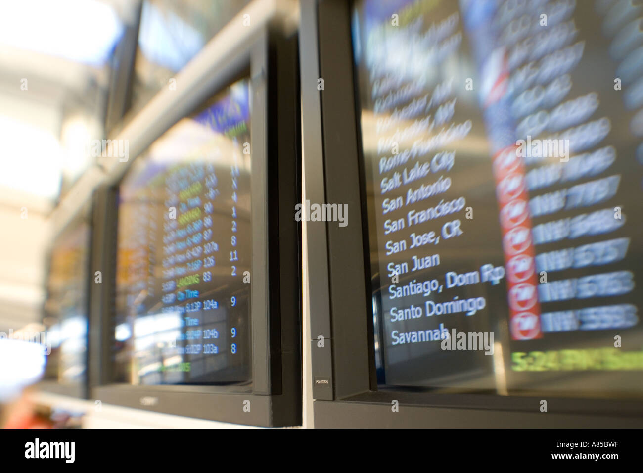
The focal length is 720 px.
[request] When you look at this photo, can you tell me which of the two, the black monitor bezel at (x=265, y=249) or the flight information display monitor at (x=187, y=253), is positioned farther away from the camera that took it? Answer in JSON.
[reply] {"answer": "flight information display monitor"}
